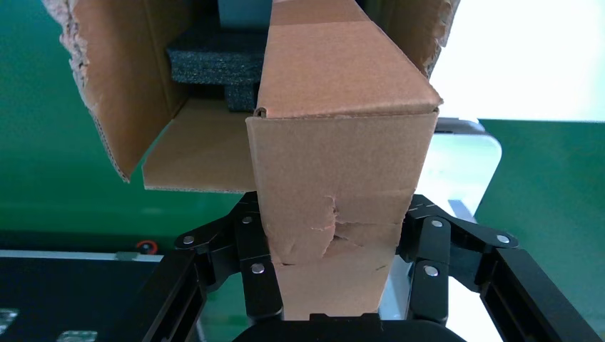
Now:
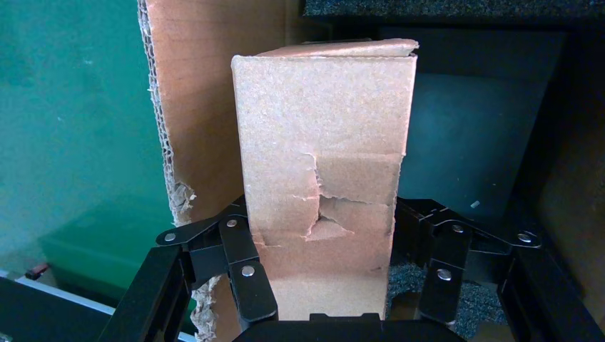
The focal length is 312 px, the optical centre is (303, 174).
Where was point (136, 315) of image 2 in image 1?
on the gripper
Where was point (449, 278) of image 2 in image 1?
on the gripper
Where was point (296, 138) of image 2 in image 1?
moved
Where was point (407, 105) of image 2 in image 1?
moved
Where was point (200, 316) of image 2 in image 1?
[68, 38]
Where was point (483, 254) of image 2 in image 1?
on the gripper
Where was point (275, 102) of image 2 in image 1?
moved
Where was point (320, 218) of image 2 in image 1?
moved
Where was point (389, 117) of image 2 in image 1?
moved
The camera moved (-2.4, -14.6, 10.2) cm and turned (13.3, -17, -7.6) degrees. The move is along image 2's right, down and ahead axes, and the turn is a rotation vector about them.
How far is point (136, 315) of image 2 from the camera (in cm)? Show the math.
Match in image 1: it moves with the camera, so can't triangulate
Depth ~ 8.1 cm
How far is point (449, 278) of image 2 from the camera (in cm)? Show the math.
Match in image 1: it moves with the camera, so can't triangulate
Depth ~ 9.2 cm
